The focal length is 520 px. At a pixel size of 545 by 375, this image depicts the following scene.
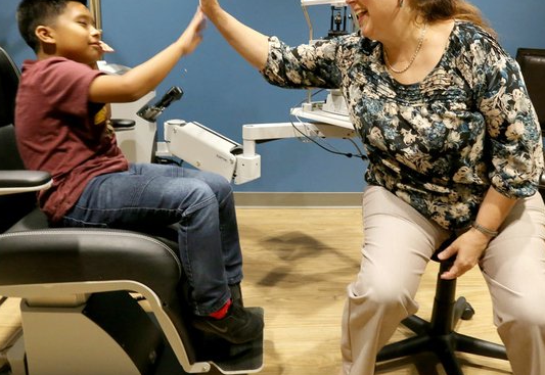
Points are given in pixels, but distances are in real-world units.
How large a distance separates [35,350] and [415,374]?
43.9 inches

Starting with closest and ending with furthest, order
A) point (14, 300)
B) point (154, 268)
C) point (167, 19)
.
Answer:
point (154, 268)
point (14, 300)
point (167, 19)

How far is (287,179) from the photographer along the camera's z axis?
3007 mm

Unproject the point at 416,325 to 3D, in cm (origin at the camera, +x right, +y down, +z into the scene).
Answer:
(47, 45, 176)

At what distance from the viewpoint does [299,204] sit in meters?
3.06

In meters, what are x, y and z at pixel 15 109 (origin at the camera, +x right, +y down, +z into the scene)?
(-0.65, -0.20, 1.29)

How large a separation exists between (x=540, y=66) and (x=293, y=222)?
143cm

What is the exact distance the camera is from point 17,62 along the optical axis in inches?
105

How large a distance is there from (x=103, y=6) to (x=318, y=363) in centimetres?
205

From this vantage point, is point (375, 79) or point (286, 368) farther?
point (286, 368)

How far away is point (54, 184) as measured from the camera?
1280 millimetres

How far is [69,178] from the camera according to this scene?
129 cm

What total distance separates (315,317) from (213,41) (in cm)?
157

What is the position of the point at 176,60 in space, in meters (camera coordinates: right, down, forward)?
(-0.24, -0.31, 1.27)

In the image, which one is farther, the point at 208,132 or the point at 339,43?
the point at 208,132

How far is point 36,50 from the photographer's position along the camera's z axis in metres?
1.37

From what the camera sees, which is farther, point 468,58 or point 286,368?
point 286,368

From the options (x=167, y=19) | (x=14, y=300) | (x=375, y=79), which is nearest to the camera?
(x=375, y=79)

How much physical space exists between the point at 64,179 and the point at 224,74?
165cm

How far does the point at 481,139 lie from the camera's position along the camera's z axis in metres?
1.31

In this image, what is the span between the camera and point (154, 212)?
4.16 ft

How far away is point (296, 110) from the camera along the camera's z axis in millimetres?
2146

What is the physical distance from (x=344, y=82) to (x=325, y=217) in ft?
4.94
